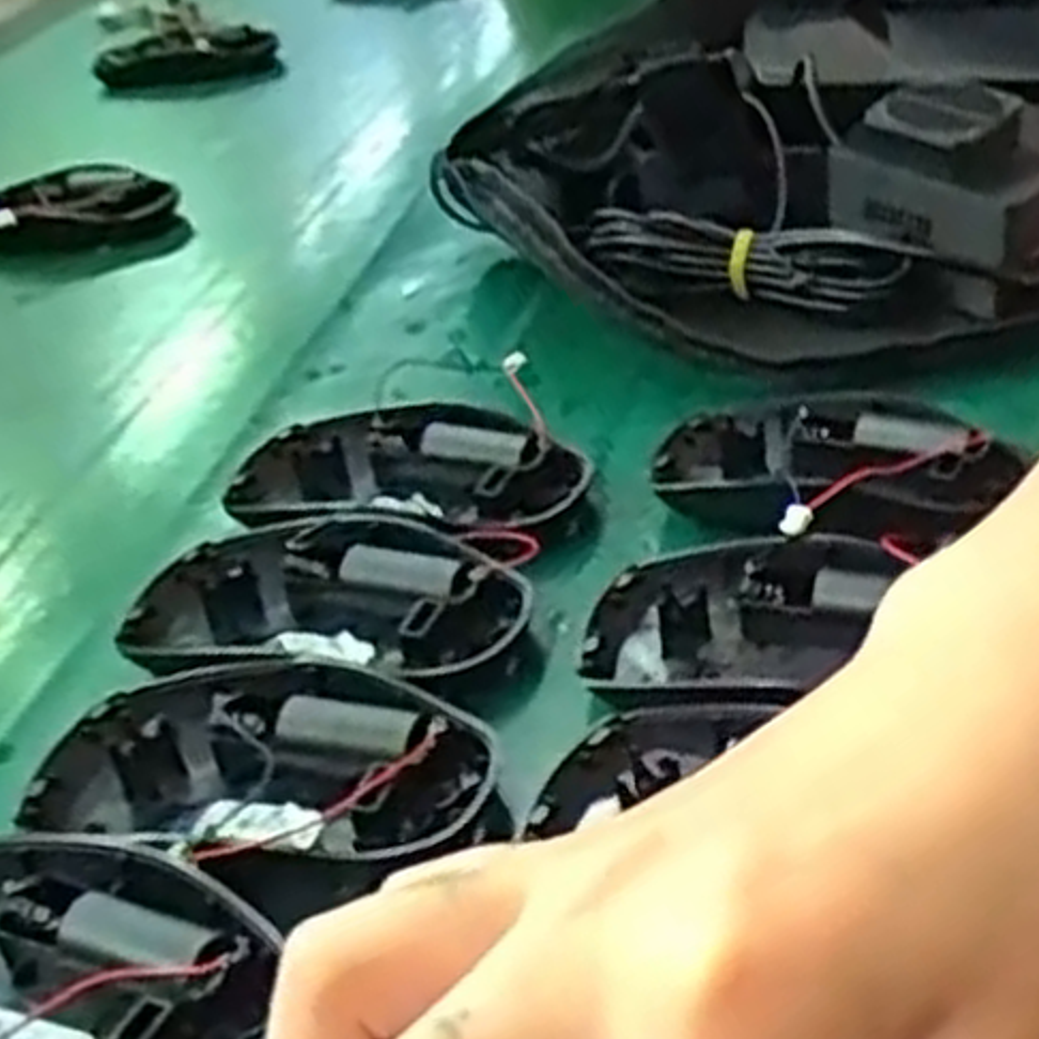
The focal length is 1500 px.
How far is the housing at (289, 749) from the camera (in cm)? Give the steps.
Opposite edges: (51, 749), (496, 786)
Actual size ~ 9.9 cm
Size in pixels = sqrt((496 - 51)**2 + (786 - 749)**2) = 447 px
Distance = focal length * actual size / size in pixels = 1500 * 9.9 / 447 = 33.2 cm
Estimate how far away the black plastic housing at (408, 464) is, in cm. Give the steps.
Opposite edges: (243, 460), (593, 469)
Actual size ~ 10.0 cm
Size in pixels = sqrt((593 - 243)**2 + (469 - 460)**2) = 350 px
Distance = focal length * actual size / size in pixels = 1500 * 10.0 / 350 = 42.9 cm
